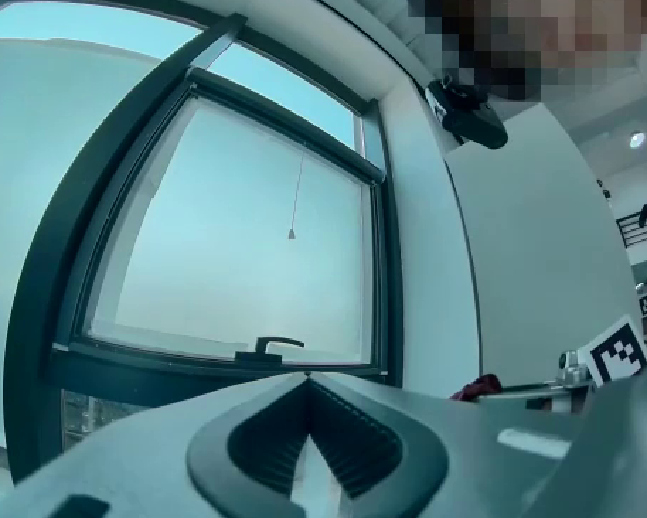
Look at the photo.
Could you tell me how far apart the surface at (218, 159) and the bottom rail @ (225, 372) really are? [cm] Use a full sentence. The surface at (218, 159) and the bottom rail @ (225, 372) sit about 58.6 cm from each other.
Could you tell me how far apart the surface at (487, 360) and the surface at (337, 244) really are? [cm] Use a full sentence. The surface at (487, 360) and the surface at (337, 244) sit about 59.2 cm from each other.
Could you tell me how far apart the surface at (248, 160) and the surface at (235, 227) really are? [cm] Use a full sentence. The surface at (248, 160) and the surface at (235, 227) sit about 24.6 cm from each other.
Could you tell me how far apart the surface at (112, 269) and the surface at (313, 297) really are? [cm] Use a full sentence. The surface at (112, 269) and the surface at (313, 297) sit about 53.9 cm from each other.
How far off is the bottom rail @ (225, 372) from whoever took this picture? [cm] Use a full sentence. The depth at the bottom rail @ (225, 372) is 37.5 cm.
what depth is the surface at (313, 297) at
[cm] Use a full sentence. The surface at (313, 297) is at a depth of 65.3 cm.
